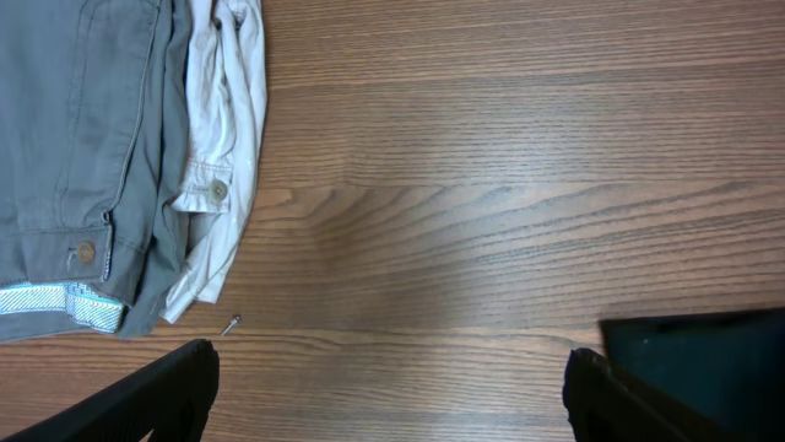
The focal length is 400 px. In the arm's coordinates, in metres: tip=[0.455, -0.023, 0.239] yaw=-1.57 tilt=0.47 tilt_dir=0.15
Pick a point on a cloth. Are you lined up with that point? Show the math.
Cloth: at (225, 71)
Spot straight below the gripper: (414, 264)
Gap right in the image ≈ -0.148 m
Gap up in the image ≈ 0.152 m
Image right, in the arm's axes = (cos(yaw), sin(yaw)) = (cos(-1.57), sin(-1.57)) = (0.001, -1.000)
Image up, in the arm's axes = (-sin(yaw), cos(yaw)) = (1.000, 0.001)
Move = gap right × image right + gap up × image up = -0.148 × (0.001, -1.000) + 0.152 × (1.000, 0.001) = (0.152, 0.148) m
New position = tip + move = (0.455, -0.023) + (0.152, 0.148) = (0.607, 0.125) m
Distance to move = √(0.152² + 0.148²) = 0.212 m
Lined up (within 0.02 m)? 0.212 ≥ 0.02, so no
